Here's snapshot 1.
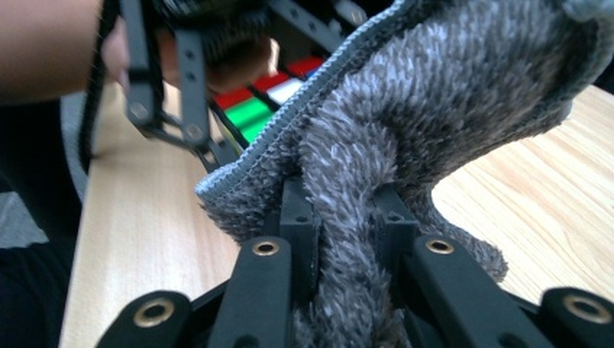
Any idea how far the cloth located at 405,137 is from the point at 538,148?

31 centimeters

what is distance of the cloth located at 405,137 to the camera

Close to 9 centimeters.

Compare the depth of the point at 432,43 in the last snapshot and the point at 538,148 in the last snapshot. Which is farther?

The more distant is the point at 538,148 in the last snapshot.

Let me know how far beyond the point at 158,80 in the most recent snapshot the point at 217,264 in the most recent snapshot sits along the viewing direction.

The gap is 8 centimeters.

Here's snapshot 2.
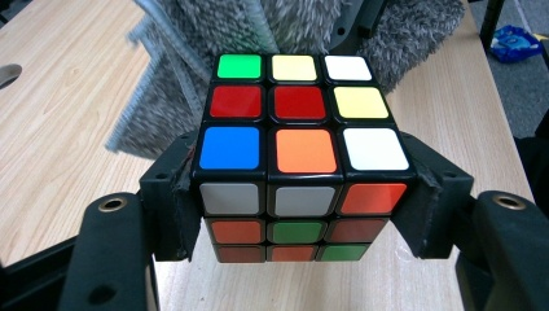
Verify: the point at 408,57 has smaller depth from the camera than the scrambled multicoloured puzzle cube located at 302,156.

No

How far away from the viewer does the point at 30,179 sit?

Somewhere near 24 centimeters.

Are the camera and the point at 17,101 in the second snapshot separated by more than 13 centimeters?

Yes

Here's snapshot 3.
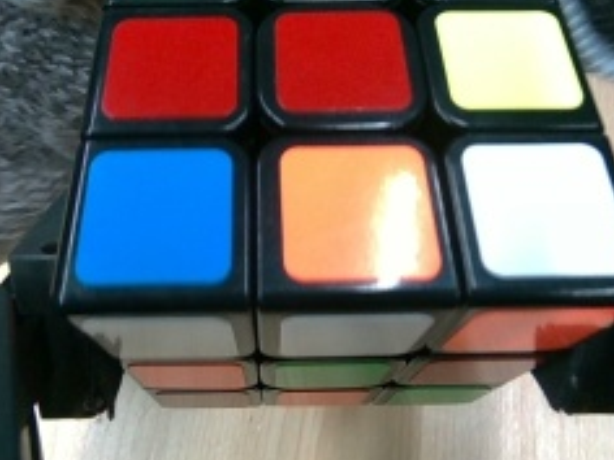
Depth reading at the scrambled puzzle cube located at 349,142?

The scrambled puzzle cube located at 349,142 sits about 7 centimeters away.

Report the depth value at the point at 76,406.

It's roughly 8 centimeters from the lens.

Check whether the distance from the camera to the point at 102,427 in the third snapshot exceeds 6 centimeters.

Yes

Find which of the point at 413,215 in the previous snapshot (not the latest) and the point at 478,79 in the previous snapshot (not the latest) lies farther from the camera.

The point at 478,79 in the previous snapshot (not the latest) is deeper.

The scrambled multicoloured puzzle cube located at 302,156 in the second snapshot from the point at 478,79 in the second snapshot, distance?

About 24 centimeters apart.

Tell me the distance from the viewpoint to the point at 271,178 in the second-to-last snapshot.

About 7 centimeters from the camera.

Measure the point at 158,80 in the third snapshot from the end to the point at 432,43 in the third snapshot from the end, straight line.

Somewhere around 11 centimeters.

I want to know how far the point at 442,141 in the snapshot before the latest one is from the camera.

21 centimeters.

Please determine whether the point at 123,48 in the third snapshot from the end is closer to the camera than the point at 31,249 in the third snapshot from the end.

Yes

